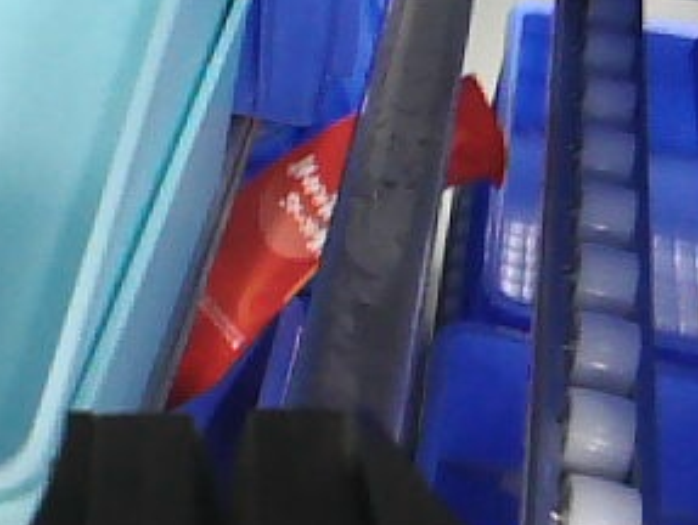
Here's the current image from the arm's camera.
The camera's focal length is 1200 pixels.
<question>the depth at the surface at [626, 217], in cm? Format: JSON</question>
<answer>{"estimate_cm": 51.3}</answer>
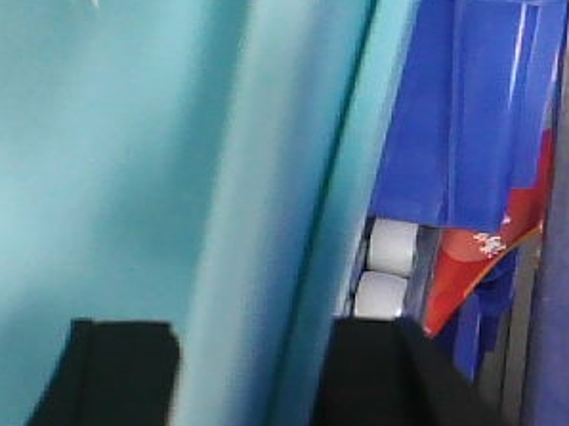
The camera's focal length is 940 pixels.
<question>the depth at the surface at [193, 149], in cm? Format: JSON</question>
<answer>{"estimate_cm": 19.6}</answer>
